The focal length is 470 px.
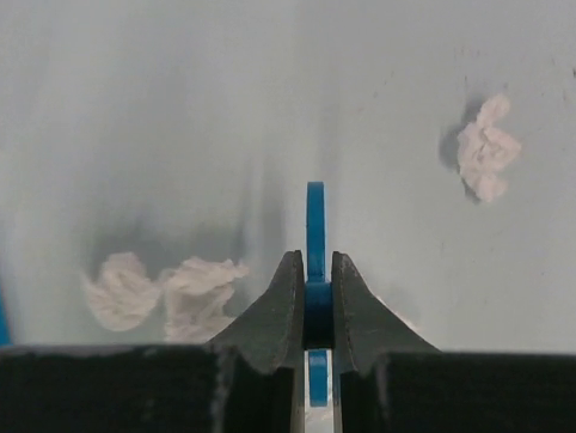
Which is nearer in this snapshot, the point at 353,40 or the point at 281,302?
the point at 281,302

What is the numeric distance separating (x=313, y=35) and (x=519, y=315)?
277 millimetres

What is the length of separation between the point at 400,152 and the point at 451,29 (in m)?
0.13

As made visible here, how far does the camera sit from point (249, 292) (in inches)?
12.99

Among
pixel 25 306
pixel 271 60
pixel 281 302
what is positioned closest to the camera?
pixel 281 302

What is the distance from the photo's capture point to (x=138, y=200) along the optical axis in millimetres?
344

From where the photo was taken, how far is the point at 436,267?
1.121 ft

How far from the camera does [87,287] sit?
326 mm

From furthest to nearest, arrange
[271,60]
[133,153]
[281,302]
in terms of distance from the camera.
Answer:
[271,60]
[133,153]
[281,302]

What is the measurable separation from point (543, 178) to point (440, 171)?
88 millimetres

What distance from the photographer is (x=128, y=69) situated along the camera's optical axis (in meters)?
0.37

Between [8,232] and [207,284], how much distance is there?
140mm

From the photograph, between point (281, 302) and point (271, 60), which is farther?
point (271, 60)

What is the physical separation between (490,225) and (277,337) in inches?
12.31

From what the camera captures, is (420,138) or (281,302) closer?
(281,302)

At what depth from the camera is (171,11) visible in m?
0.39

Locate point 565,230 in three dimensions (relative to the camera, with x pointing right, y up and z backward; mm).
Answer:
(222, -11, -355)

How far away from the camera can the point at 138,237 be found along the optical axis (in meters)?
0.34

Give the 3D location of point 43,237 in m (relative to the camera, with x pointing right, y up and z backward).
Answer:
(-0.168, -0.014, -0.334)

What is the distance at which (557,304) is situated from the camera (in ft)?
1.11

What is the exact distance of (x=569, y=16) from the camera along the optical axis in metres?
0.41

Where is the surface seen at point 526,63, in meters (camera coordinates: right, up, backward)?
(0.212, 0.136, -0.397)
